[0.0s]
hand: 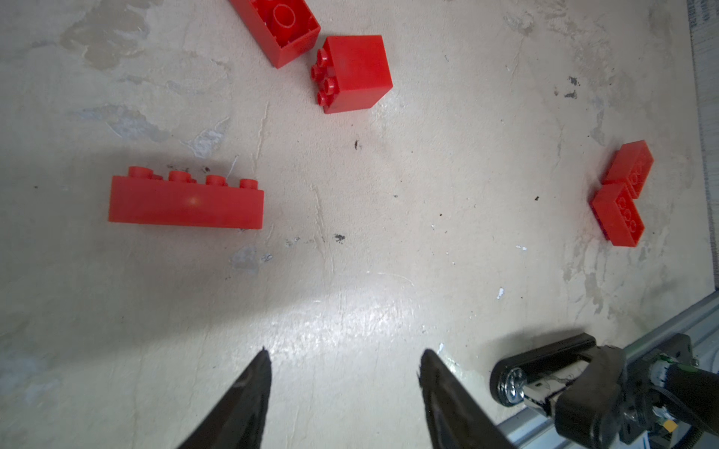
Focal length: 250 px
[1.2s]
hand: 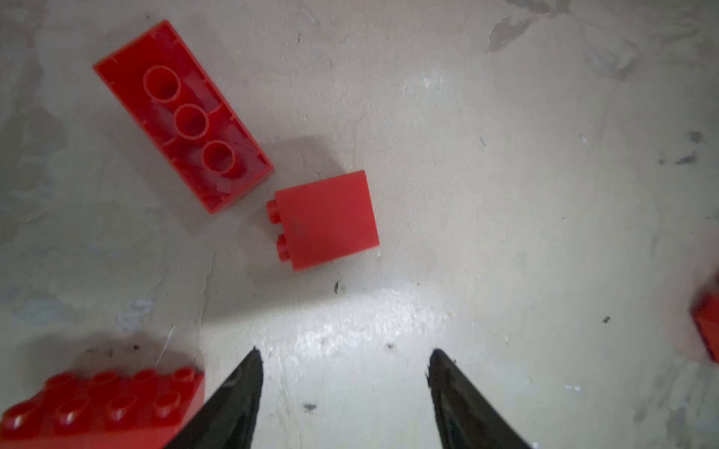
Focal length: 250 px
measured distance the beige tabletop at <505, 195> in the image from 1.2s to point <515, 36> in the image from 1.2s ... 0.09 metres
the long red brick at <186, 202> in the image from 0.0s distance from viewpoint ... 0.12 metres
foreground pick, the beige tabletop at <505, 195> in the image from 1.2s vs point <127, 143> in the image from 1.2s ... point <127, 143> in the image from 1.2s
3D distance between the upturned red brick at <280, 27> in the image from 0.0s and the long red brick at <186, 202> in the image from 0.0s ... 0.11 metres
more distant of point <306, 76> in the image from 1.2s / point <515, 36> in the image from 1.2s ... point <515, 36> in the image from 1.2s
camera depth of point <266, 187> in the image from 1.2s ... 0.13 metres
